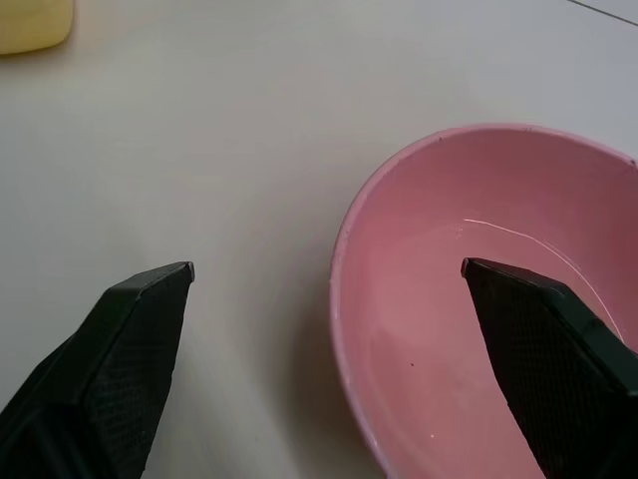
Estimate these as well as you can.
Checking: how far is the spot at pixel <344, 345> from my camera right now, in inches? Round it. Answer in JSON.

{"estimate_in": 3}

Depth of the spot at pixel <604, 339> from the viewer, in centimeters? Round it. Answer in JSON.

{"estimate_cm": 6}

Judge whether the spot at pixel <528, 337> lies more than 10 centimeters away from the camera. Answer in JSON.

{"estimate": false}

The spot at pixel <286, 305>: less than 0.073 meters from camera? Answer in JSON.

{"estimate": false}

